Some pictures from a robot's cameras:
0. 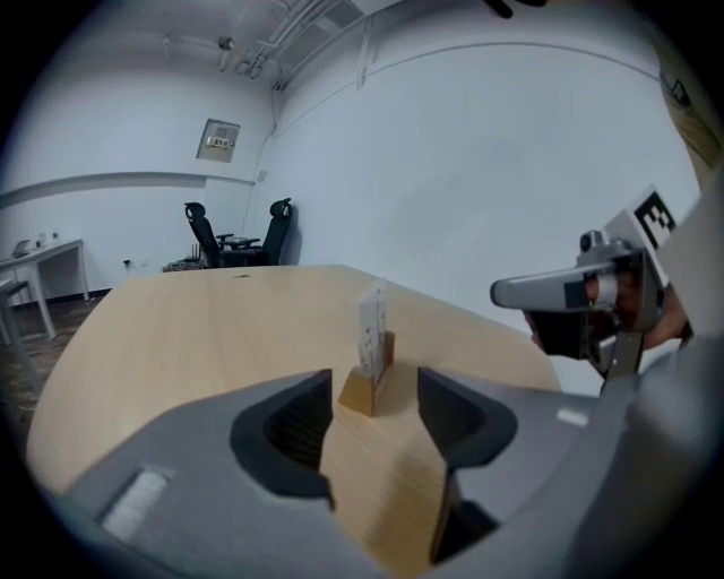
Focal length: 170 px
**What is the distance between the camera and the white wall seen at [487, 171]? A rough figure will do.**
48 cm

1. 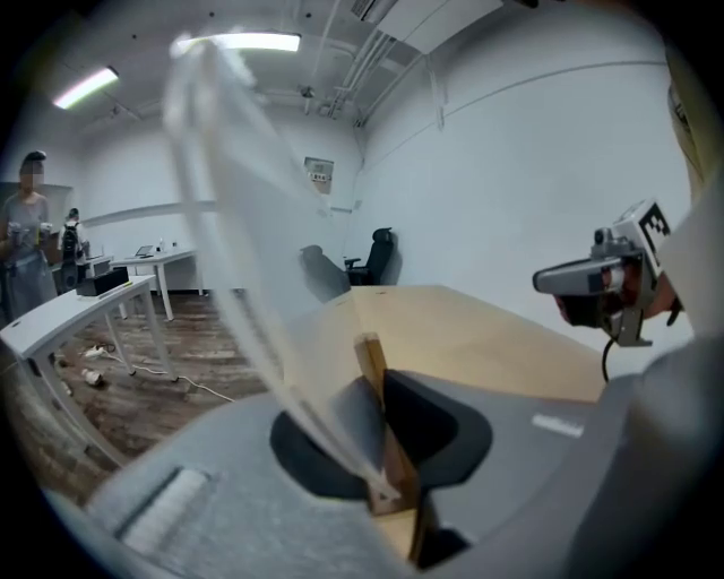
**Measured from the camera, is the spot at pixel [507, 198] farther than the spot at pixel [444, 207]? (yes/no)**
no

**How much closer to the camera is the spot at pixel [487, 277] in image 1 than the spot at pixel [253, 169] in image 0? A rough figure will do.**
89 cm

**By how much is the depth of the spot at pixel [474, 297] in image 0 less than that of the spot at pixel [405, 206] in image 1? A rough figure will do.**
94 cm

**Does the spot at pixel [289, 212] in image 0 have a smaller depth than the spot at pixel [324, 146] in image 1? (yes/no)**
yes

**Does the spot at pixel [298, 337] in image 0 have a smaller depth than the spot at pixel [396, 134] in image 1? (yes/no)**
yes

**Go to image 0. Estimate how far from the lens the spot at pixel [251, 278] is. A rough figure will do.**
50 cm

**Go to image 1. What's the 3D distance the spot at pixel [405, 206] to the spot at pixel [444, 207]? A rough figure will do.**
48 cm

